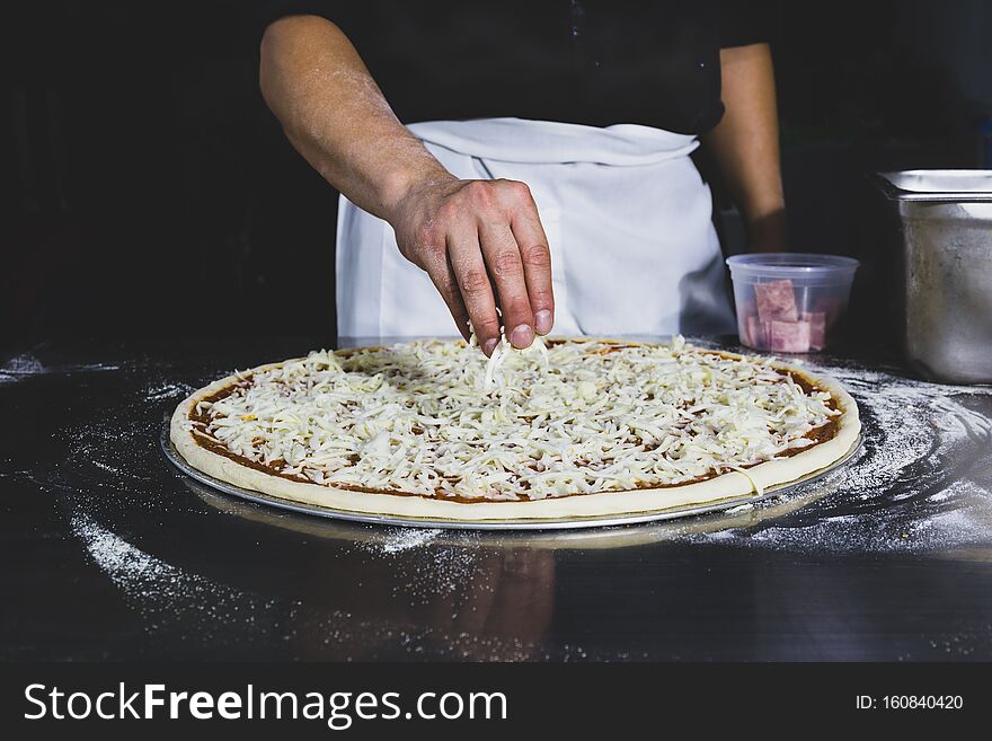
Grasp planning: width of the plastic container at [790, 299]? Use feet.
Around 0.3ft
Which is at a greater distance from the camera, the raw pizza or the white apron?
The white apron
The round metal pizza pan and the plastic container at [790, 299]: which is further from the camera?
The plastic container
how long is the round metal pizza pan actually, not in the image
Use feet.
Around 1.5ft
